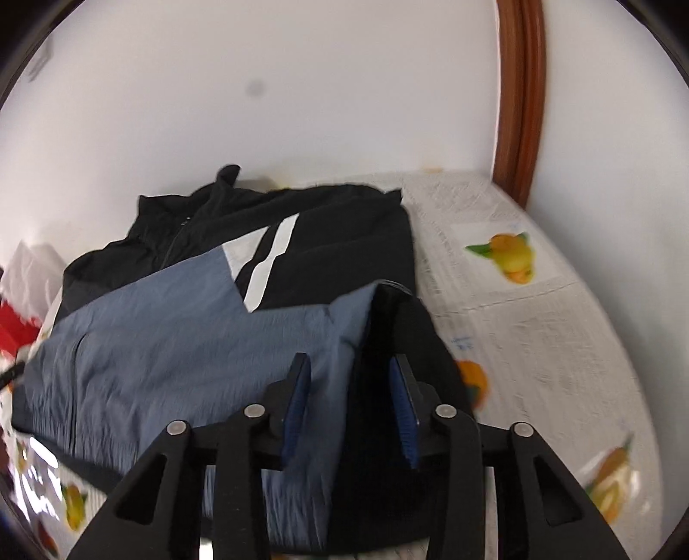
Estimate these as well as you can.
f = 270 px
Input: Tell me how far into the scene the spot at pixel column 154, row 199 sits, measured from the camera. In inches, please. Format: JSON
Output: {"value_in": 13.7}
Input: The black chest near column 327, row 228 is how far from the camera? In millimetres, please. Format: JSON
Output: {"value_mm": 254}
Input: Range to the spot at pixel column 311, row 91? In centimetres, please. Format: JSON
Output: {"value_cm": 30.8}
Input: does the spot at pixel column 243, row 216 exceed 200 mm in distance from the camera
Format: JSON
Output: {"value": true}
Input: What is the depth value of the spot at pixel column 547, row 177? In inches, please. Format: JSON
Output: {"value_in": 11.6}
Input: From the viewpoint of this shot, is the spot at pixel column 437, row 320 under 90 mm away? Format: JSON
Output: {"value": false}
